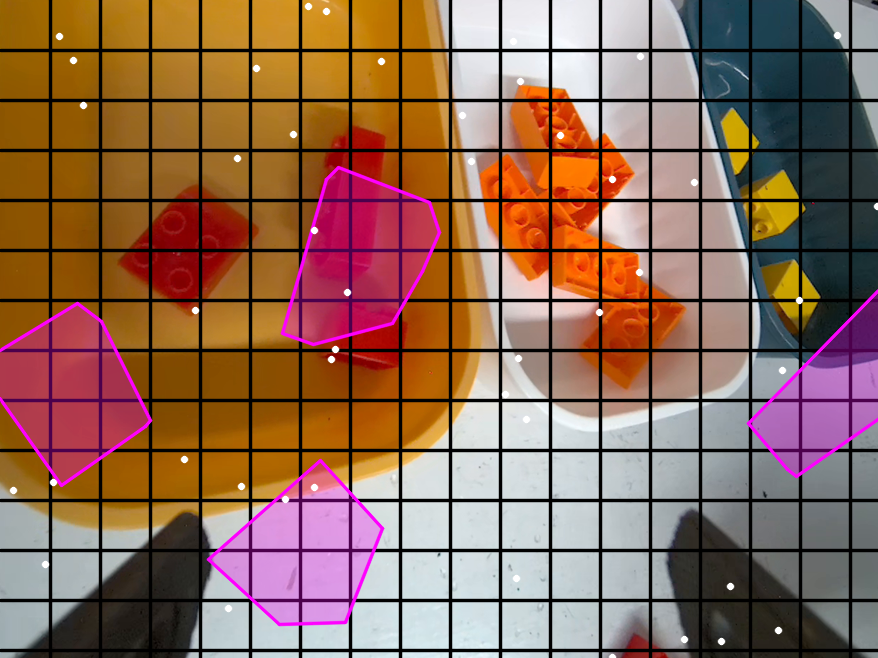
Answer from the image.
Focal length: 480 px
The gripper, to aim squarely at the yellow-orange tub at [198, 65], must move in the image up.
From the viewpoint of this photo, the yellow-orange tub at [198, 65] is 24 cm away.
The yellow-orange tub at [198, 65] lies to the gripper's left.
